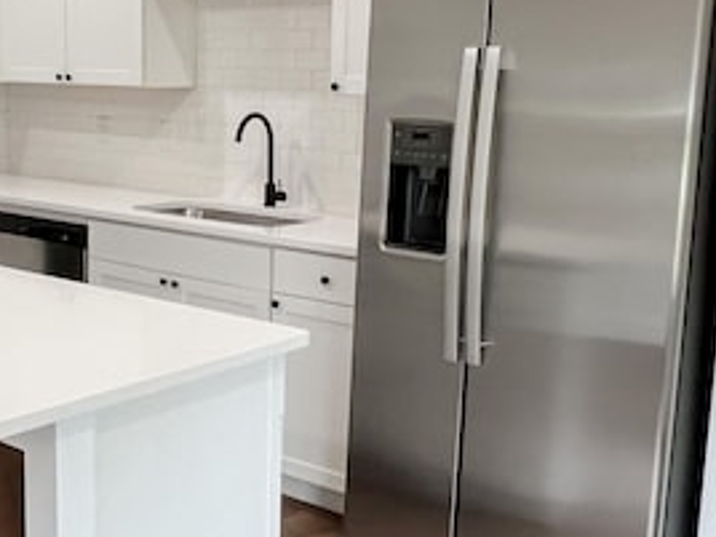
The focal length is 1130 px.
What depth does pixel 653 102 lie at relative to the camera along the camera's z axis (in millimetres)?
2696

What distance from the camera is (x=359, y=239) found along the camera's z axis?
10.6ft

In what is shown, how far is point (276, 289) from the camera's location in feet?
12.2

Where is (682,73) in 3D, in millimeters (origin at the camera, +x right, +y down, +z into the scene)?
(720, -440, 2658)

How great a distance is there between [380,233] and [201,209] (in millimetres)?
1555

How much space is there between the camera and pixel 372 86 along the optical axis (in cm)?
314

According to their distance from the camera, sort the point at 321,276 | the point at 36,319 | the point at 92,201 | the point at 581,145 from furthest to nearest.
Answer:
the point at 92,201 → the point at 321,276 → the point at 581,145 → the point at 36,319

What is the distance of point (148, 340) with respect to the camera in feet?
7.21

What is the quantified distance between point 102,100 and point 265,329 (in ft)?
9.92

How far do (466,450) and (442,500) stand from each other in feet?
0.58

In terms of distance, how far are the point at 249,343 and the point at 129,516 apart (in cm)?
41

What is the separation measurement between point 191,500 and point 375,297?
1.14 metres

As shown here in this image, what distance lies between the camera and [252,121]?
4543 millimetres

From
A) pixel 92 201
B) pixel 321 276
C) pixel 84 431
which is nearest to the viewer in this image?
pixel 84 431

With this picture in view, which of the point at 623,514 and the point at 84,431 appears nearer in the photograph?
the point at 84,431

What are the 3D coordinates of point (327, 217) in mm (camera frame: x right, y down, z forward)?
(-124, -194, 4304)

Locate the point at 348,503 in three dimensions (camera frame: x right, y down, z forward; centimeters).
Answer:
(-3, 70, 338)

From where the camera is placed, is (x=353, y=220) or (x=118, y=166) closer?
(x=353, y=220)

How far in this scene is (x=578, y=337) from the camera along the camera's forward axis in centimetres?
288

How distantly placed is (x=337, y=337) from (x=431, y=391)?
55 cm

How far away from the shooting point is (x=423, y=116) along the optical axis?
3040 mm

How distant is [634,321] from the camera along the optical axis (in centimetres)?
279

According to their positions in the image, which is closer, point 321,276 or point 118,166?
point 321,276
